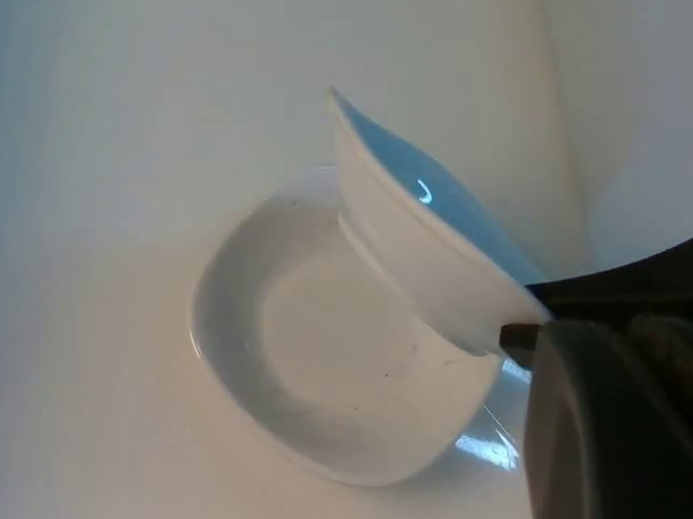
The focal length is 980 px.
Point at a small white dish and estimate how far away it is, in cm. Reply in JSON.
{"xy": [360, 390], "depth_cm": 42.5}
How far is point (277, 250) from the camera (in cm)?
45.0
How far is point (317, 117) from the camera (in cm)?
48.8
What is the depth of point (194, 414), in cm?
41.3
